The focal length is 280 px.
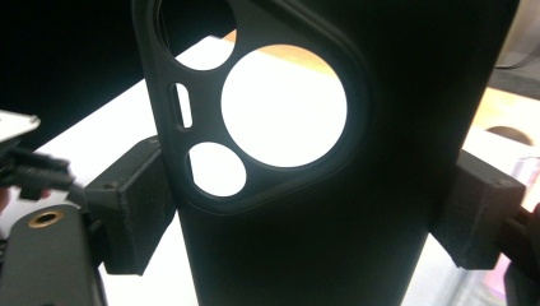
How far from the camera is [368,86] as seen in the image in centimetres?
6.6

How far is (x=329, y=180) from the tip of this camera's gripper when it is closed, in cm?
3.8

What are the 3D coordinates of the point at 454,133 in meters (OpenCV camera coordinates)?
(0.046, -0.005, 0.069)

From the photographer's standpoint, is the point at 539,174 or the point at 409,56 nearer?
the point at 409,56

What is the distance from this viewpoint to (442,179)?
2.94 inches

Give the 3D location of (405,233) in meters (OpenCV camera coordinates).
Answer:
(0.040, 0.024, 0.081)

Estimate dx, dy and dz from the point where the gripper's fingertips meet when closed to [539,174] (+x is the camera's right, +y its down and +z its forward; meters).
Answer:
(0.226, 0.012, 0.127)

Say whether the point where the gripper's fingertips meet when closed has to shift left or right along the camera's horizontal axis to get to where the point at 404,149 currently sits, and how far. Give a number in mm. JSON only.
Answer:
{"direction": "right", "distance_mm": 26}

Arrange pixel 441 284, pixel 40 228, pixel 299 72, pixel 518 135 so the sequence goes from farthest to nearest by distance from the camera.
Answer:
pixel 299 72 > pixel 518 135 > pixel 441 284 > pixel 40 228

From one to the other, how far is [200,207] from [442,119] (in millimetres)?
69

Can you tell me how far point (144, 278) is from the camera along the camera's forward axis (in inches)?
11.31

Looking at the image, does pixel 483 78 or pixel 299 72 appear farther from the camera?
pixel 299 72

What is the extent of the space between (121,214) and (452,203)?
87 millimetres

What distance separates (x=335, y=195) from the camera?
7.7 cm

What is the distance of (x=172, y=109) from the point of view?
0.243ft

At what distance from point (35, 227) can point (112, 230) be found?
0.016 m

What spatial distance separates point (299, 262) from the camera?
0.088 metres

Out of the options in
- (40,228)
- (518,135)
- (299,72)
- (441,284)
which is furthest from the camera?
(299,72)

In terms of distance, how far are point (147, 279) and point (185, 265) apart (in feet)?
0.139

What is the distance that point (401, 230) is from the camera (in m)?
0.081

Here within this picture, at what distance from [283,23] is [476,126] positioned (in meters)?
0.377

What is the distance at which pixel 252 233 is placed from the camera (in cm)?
8.5

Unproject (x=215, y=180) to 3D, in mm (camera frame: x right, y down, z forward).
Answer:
(-67, 35, 349)

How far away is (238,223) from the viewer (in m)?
0.083

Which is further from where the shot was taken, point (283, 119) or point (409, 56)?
point (283, 119)

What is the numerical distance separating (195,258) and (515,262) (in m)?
0.088

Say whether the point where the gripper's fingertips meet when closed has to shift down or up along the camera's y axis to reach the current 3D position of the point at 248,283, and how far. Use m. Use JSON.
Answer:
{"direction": "down", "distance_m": 0.038}
